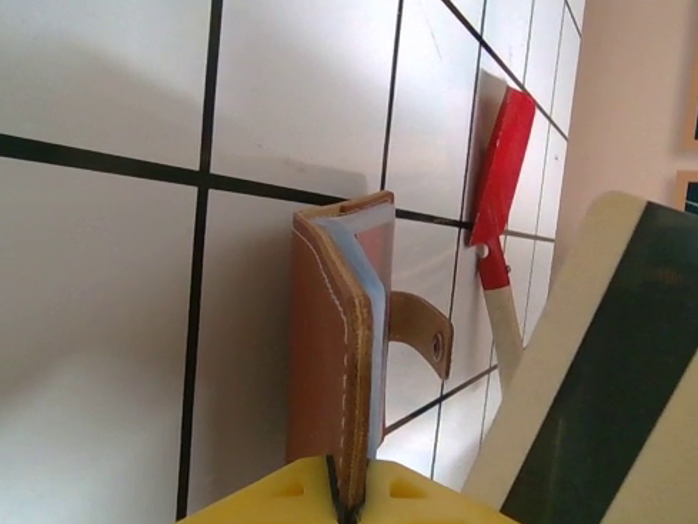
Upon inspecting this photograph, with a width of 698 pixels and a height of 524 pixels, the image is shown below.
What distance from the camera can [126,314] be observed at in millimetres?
126

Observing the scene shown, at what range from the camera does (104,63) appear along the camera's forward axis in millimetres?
116

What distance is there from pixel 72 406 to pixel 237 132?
80 millimetres

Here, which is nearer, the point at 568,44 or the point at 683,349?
the point at 683,349

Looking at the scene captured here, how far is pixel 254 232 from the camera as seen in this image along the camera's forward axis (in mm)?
163

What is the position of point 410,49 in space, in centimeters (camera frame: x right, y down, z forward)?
(2.5, -8.8, 23.7)

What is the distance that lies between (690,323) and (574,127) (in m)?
0.59

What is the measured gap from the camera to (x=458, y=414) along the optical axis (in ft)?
1.16

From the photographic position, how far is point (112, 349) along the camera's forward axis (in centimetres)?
12.4

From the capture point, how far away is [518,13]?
0.37 metres

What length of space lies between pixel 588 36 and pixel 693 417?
0.61 meters

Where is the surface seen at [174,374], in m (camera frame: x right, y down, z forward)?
(-0.044, 0.029, 0.142)

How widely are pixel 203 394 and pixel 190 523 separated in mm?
85

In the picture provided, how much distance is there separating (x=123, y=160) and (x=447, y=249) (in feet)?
0.68

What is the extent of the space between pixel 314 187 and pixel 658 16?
0.54 metres

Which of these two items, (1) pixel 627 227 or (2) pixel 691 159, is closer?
(1) pixel 627 227

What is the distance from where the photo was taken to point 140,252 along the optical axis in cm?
12.8

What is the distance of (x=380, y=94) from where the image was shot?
219 millimetres

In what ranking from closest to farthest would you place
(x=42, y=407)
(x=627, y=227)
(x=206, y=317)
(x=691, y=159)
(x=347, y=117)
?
(x=627, y=227) → (x=42, y=407) → (x=206, y=317) → (x=347, y=117) → (x=691, y=159)

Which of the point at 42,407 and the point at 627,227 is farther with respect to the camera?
the point at 42,407

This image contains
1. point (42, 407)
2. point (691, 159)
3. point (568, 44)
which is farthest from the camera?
point (691, 159)

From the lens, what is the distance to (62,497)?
0.12 metres

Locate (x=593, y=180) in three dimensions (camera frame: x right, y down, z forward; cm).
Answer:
(25.4, -8.4, 59.4)
